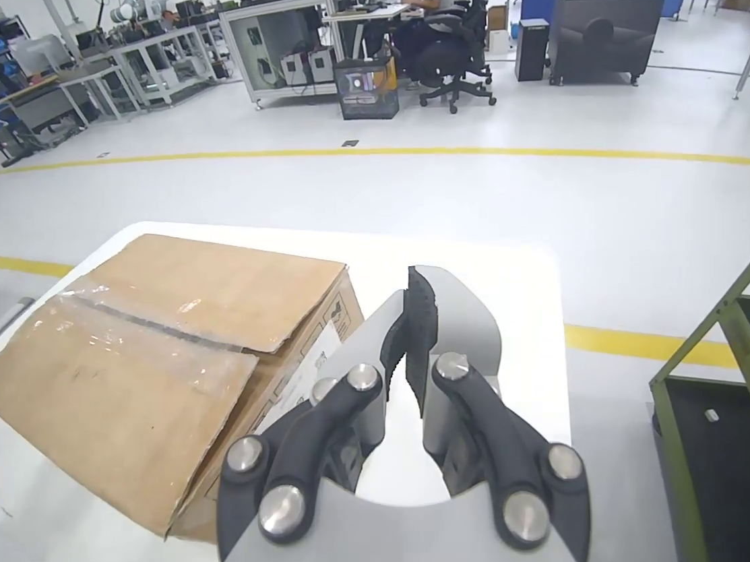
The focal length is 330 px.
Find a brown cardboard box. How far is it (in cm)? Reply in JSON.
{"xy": [135, 377], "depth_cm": 25.4}
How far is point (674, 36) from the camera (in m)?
3.82
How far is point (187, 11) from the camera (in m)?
3.81
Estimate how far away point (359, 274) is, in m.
0.55
